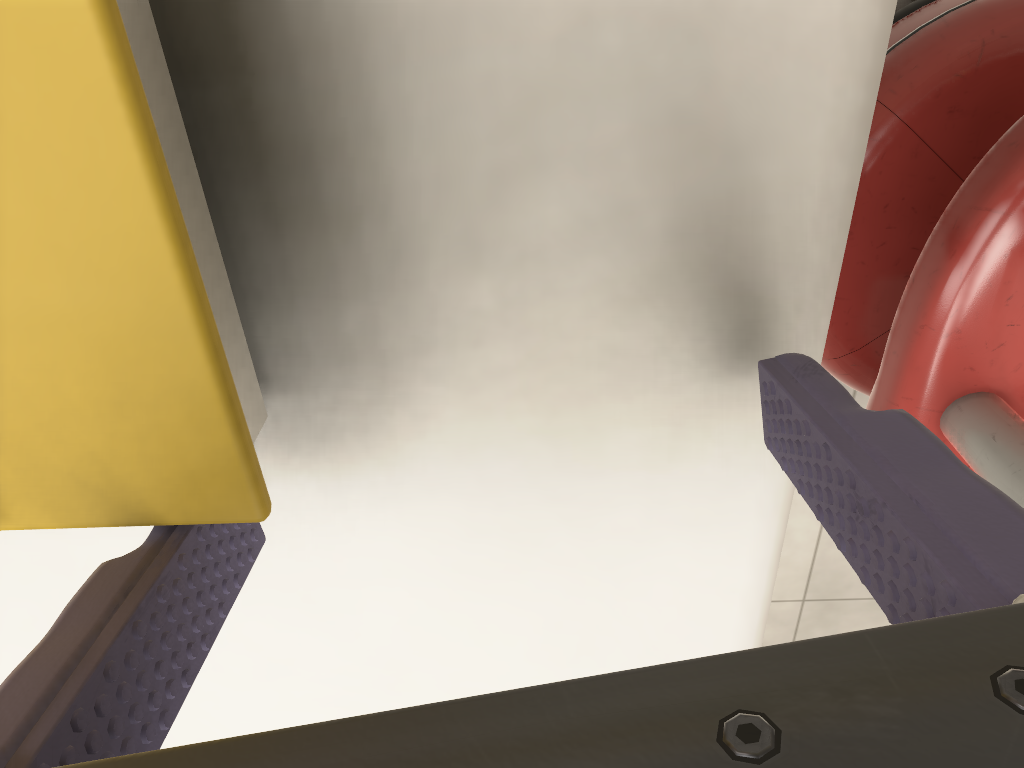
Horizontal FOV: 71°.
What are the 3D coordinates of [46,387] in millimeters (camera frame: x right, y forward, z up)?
(-72, 110, -1)

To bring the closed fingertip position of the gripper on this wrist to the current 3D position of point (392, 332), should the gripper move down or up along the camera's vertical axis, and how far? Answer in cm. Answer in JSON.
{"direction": "up", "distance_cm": 2.6}

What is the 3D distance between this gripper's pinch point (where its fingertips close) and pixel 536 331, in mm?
28

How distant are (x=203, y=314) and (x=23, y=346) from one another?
28 millimetres

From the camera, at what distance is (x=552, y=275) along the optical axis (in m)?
0.149

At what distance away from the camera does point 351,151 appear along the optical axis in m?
0.136

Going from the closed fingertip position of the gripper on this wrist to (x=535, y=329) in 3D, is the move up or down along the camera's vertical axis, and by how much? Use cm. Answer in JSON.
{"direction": "up", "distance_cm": 2.7}

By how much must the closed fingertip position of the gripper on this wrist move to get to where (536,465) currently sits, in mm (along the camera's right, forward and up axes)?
(9, 24, -5)

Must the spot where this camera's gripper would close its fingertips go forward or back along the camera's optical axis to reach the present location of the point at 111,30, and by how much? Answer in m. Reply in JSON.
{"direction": "back", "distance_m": 0.068}

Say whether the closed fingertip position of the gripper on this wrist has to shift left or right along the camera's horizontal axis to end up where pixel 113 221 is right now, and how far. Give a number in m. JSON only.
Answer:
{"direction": "left", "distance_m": 0.051}

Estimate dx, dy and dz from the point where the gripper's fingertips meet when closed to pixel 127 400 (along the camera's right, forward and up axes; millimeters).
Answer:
(-57, -41, 12)

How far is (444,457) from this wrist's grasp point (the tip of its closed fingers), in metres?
0.027

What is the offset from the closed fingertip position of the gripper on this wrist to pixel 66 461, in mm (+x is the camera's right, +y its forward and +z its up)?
(-71, -34, 2)

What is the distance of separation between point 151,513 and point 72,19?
0.255 feet

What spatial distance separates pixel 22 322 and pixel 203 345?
0.026m

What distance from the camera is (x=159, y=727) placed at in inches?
4.36

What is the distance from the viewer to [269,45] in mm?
126

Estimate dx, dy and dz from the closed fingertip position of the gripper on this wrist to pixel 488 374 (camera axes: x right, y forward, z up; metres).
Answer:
(-0.003, 0.010, 0.017)

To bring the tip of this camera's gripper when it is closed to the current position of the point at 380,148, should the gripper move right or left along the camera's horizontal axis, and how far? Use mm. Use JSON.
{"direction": "left", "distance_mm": 22}

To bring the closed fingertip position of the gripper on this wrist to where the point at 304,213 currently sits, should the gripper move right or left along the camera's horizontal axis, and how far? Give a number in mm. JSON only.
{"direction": "left", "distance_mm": 39}
